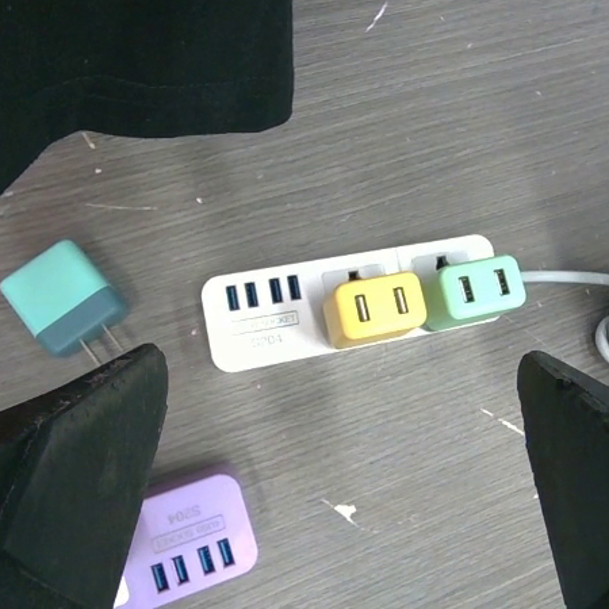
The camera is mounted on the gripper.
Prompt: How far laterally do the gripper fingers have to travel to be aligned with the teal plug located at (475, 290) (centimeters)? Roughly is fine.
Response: 6 right

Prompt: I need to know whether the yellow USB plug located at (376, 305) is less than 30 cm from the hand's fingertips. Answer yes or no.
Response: yes

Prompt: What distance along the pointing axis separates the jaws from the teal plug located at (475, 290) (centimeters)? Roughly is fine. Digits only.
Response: 9

